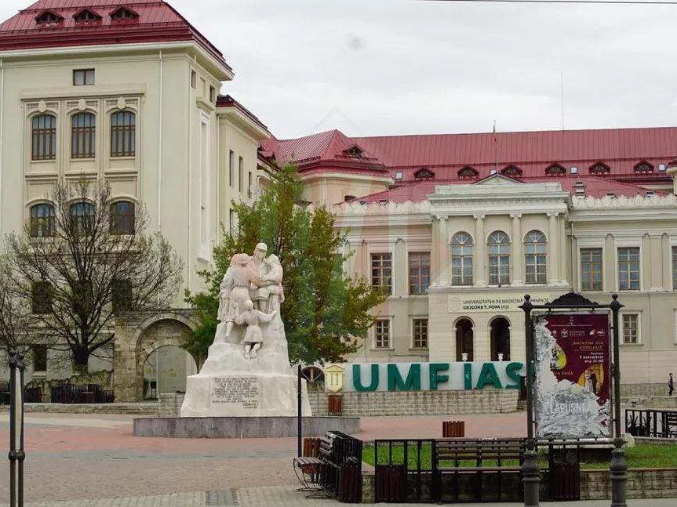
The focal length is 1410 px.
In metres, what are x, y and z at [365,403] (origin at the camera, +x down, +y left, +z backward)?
(5.21, -0.95, -48.97)

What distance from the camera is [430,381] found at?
53.8 metres

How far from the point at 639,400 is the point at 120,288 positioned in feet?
83.5

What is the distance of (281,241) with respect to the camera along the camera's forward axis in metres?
61.6

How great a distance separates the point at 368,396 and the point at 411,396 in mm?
1513

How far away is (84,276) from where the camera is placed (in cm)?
6523

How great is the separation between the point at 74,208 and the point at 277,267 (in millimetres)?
37572

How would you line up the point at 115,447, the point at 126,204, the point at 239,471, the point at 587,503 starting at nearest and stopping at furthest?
the point at 587,503 → the point at 239,471 → the point at 115,447 → the point at 126,204

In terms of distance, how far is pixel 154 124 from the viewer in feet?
245

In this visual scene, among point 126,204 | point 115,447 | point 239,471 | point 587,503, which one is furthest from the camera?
point 126,204

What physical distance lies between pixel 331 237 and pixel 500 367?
12409 millimetres

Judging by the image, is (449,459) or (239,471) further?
(239,471)

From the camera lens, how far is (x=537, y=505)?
55.9ft

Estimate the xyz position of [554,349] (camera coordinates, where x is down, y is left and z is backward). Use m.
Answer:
(1.35, -3.04, -19.93)

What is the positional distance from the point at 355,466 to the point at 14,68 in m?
60.2

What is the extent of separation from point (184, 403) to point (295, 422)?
3.14 metres

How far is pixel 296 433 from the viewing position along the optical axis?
113ft

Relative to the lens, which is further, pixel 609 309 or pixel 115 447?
pixel 115 447

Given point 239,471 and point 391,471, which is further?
point 239,471

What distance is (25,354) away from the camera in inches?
2607

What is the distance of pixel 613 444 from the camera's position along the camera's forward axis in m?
19.7

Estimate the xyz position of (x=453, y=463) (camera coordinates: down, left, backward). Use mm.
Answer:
(3344, -1822, -22503)

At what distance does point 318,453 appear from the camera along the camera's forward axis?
23.0 m
